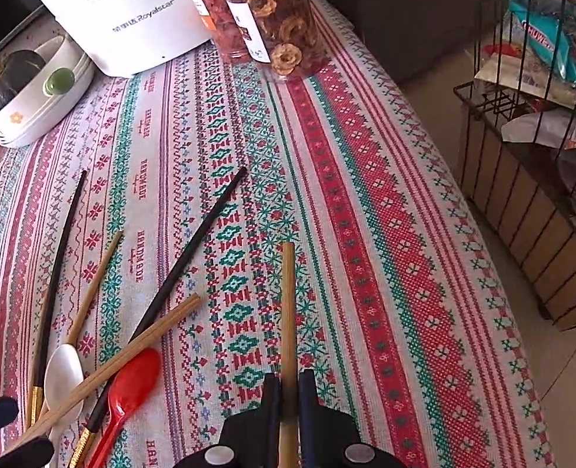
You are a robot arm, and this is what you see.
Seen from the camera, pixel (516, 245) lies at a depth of 39.5 cm.
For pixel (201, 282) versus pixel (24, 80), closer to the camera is pixel (201, 282).
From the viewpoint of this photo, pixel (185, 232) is 23.3 cm away.
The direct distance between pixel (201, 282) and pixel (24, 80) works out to 36.9 cm.
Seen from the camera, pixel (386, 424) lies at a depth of 14.3 cm.
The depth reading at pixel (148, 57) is 33.0 cm.
